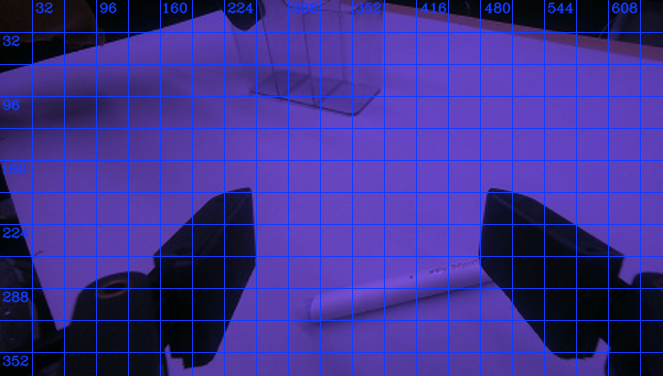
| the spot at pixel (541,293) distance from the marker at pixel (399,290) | 3.4 inches. |
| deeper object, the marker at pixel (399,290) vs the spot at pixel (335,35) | The spot at pixel (335,35). |
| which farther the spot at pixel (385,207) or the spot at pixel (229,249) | The spot at pixel (385,207). |
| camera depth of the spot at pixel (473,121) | 11.0 inches. |
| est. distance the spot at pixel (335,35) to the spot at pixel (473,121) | 5.2 inches. |
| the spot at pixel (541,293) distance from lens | 3.0 inches. |
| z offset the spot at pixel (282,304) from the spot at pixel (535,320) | 3.5 inches. |
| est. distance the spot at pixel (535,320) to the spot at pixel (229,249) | 2.9 inches. |
